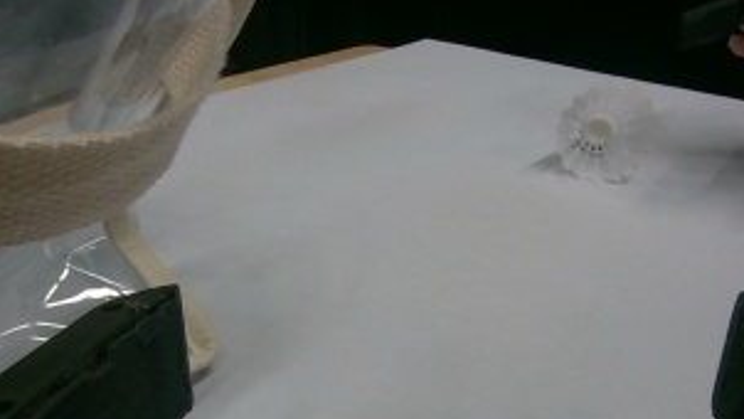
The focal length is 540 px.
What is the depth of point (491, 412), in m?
0.193
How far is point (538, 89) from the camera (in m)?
0.532
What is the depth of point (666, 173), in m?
0.379
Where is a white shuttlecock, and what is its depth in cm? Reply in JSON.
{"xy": [609, 122], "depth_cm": 35.9}
